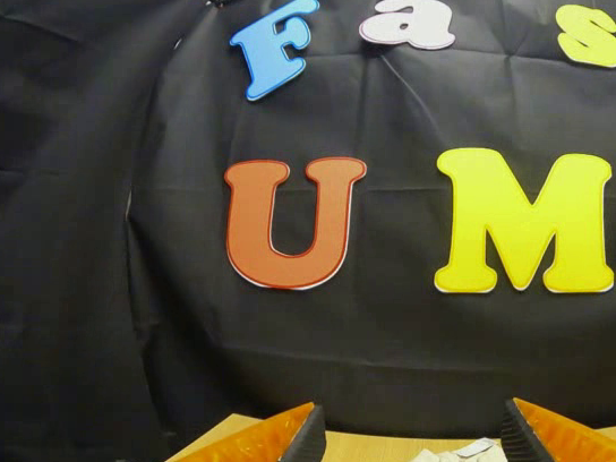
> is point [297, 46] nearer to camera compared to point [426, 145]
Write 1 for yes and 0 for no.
0
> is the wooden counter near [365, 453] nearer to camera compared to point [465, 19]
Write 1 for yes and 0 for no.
1
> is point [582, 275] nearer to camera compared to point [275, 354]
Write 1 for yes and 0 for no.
1
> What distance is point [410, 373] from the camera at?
62.8 cm.
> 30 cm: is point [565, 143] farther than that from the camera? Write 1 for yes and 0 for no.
1
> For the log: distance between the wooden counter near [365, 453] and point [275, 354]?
29.0 cm.
